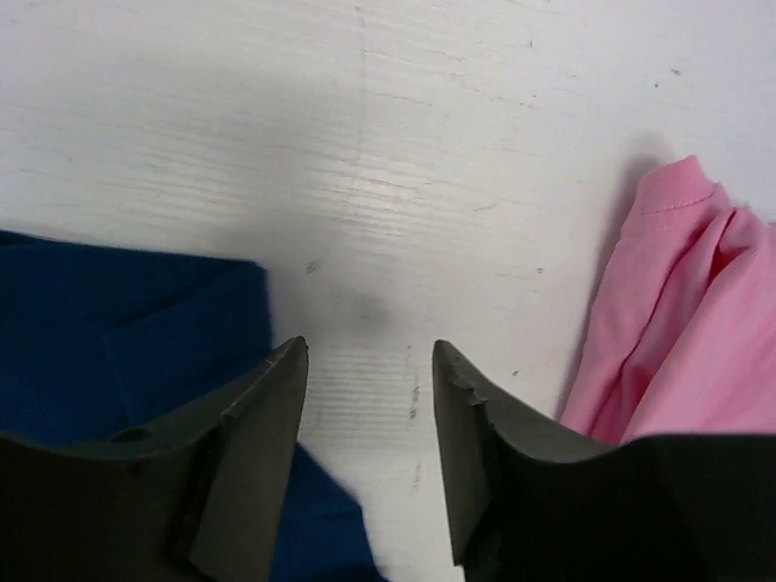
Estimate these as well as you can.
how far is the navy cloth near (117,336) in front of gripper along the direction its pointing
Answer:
11 mm
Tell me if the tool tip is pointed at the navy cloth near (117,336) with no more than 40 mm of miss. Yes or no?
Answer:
no
